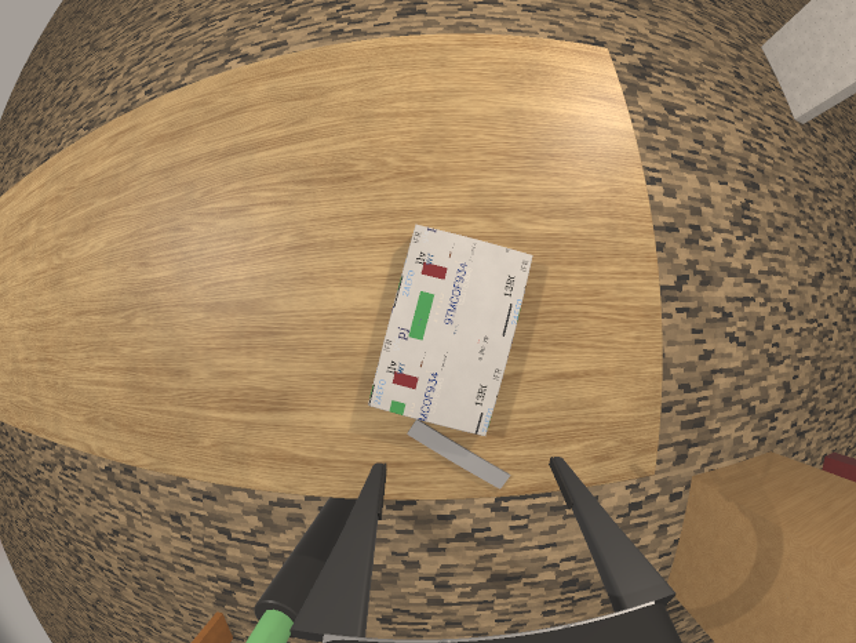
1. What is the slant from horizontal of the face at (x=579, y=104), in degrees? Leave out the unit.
0
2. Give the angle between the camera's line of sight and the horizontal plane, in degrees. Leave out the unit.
87
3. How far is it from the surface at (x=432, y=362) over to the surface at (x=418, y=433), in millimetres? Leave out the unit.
92
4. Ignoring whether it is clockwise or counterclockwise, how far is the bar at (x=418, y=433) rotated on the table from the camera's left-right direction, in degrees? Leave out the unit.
33
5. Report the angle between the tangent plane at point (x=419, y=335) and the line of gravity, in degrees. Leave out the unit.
90
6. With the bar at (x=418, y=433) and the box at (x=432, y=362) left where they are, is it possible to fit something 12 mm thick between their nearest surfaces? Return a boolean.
false
